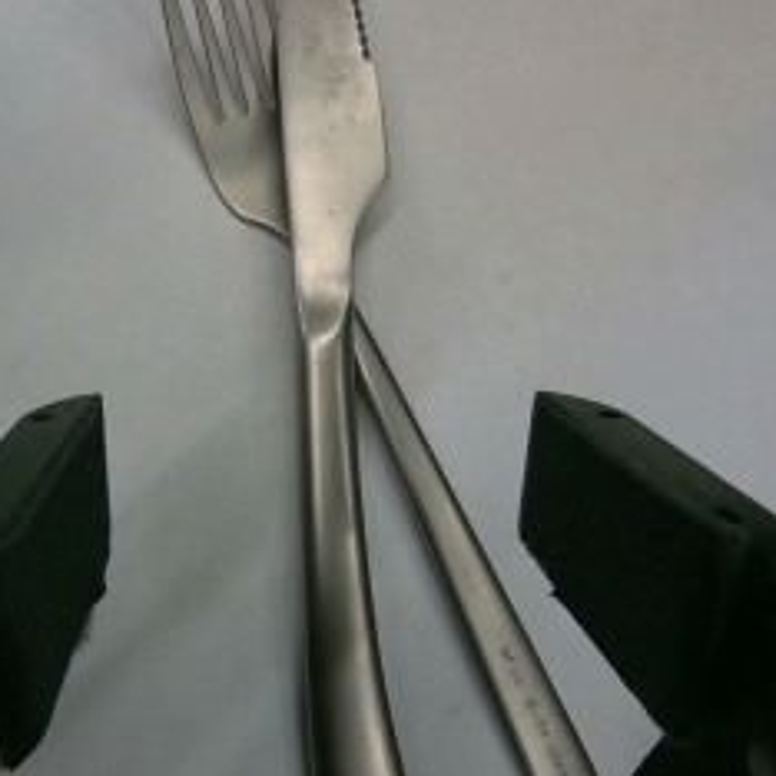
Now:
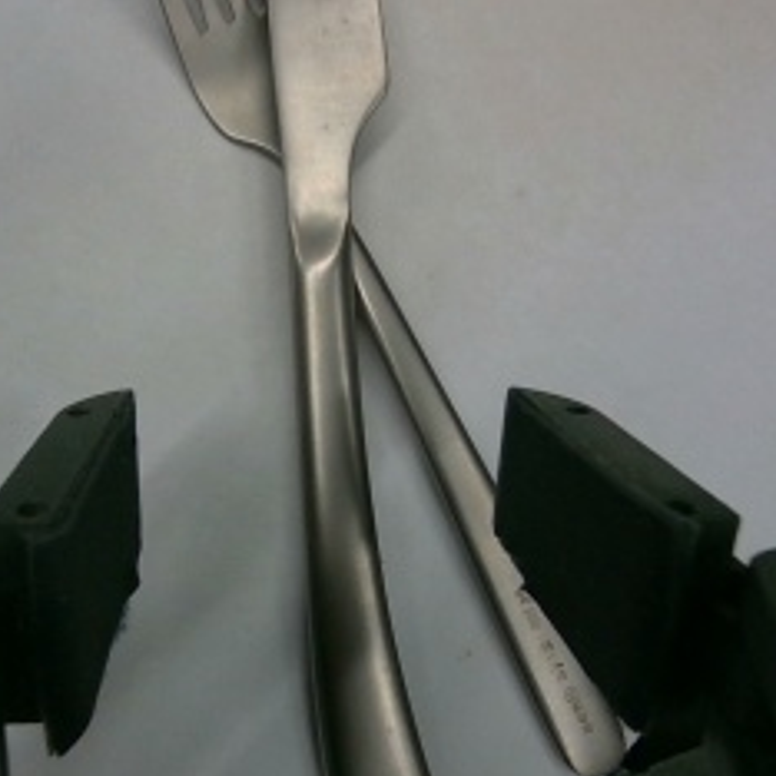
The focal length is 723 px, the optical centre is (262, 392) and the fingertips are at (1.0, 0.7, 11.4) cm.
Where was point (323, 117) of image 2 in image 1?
[329, 203]
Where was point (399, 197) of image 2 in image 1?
[395, 277]
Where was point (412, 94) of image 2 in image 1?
[408, 184]
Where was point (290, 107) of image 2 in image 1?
[298, 193]
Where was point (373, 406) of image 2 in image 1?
[369, 471]
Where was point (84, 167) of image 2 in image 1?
[104, 239]
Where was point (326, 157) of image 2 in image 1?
[331, 240]
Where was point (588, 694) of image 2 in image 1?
[570, 750]
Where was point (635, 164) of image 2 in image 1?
[608, 254]
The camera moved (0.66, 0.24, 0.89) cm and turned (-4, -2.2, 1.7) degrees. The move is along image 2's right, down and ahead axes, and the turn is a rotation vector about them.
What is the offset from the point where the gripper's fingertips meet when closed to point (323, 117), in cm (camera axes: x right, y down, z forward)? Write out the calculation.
In image 1: (329, 203)
Lens distortion: small
With the camera's turn undone = (329, 203) rotated by (4, 2.2, -1.7) degrees = (352, 145)
Parallax in x = 352 − 323 = 29 px
Pixels from centre = 352 − 262 = 90 px
Depth = (focal length × move right − pixels from centre × move ahead) / parallax = (723 × 0.66 − 90 × 0.89) / 29 = (477.18 − 80.1) / 29 = 397.08 / 29 = 13.7 cm
Right of the camera = (x − centre x) × depth / focal length = (323 − 262) × 13.7 / 723 = 1.2 cm
Down from the camera = (y − centre y) × depth / focal length = (117 − 392) × 13.7 / 723 = -5.2 cm
Offset = (right, down, depth) − fingertips = (1.2, -5.2, 13.7) − (1.0, 0.7, 11.4) = (0.2, -5.9, 2.3) cm
Between the fingers? no
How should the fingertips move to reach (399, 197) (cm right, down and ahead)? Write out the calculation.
In image 1: (395, 277)
Lens distortion: small
With the camera's turn undone = (395, 277) rotated by (4, 2.2, -1.7) degrees = (422, 219)
Parallax in x = 422 − 399 = 23 px
Pixels from centre = 422 − 262 = 160 px
Depth = (focal length × move right − pixels from centre × move ahead) / parallax = (723 × 0.66 − 160 × 0.89) / 23 = (477.18 − 142.4) / 23 = 334.78 / 23 = 14.6 cm
Right of the camera = (x − centre x) × depth / focal length = (399 − 262) × 14.6 / 723 = 2.8 cm
Down from the camera = (y − centre y) × depth / focal length = (197 − 392) × 14.6 / 723 = -3.9 cm
Offset = (right, down, depth) − fingertips = (2.8, -3.9, 14.6) − (1.0, 0.7, 11.4) = (1.8, -4.6, 3.2) cm
Between the fingers? no
